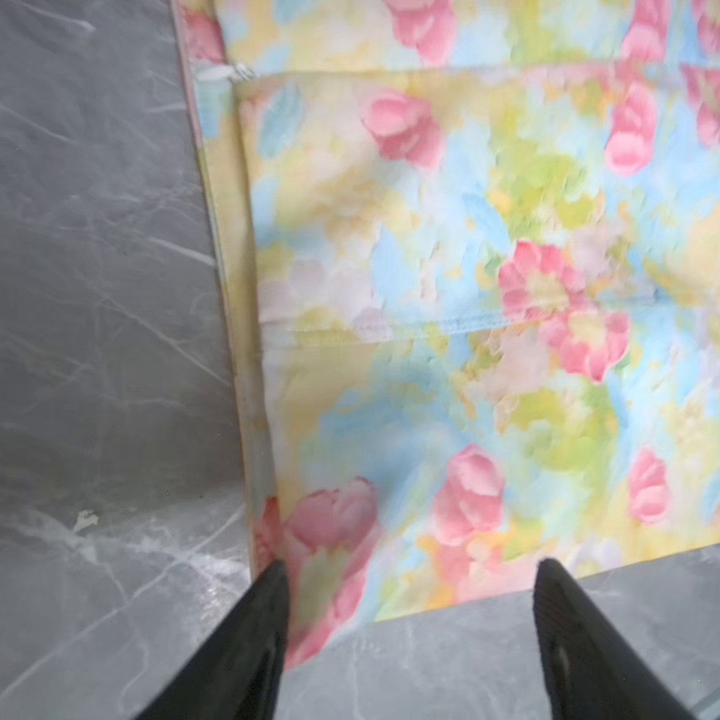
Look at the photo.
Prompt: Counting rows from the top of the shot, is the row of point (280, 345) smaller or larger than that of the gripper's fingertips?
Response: Smaller

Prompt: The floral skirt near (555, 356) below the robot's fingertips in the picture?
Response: No

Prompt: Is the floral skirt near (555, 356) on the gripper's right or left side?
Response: Right

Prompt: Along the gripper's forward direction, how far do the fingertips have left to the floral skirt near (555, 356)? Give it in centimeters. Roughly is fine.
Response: ~8 centimeters

